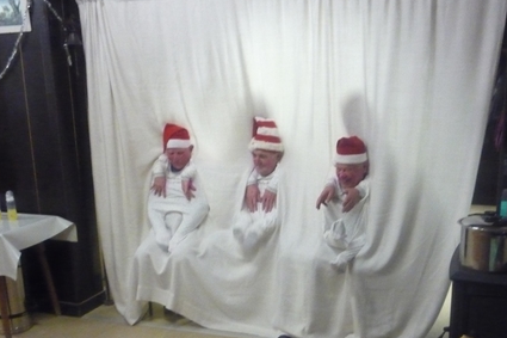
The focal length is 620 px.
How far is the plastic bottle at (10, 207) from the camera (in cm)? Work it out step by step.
Edges: (8, 190), (13, 220)
Actual size: about 21.1 cm
Size in the image = sqrt((13 - 8)^2 + (220 - 190)^2) = 30 px
Distance = focal length * actual size / size in the image = 620 * 21.1 / 30 = 436.1 cm
